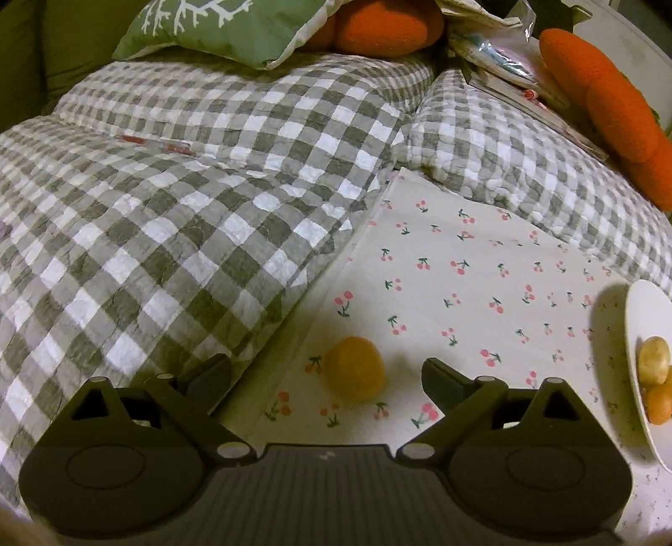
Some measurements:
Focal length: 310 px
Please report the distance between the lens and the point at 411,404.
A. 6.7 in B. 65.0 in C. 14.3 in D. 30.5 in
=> A. 6.7 in
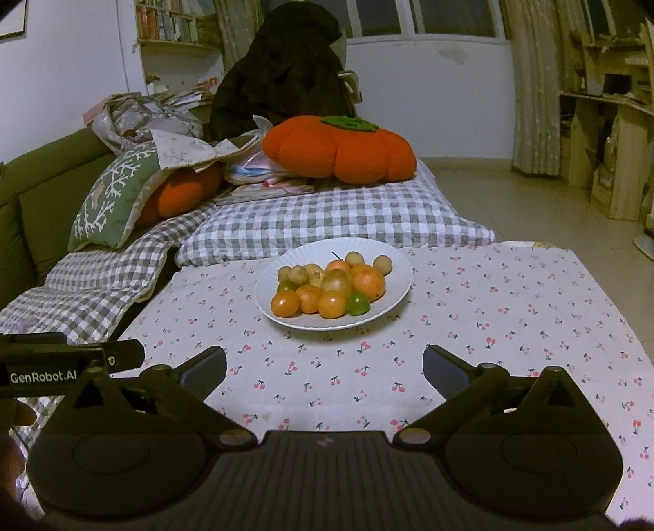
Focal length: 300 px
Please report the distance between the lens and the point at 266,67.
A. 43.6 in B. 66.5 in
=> A. 43.6 in
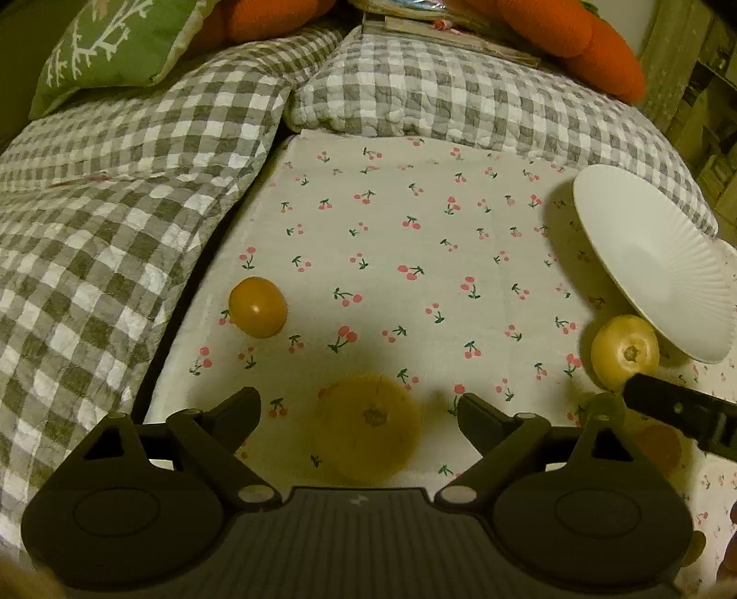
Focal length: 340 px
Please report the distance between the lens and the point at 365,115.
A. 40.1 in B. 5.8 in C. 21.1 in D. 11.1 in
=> D. 11.1 in
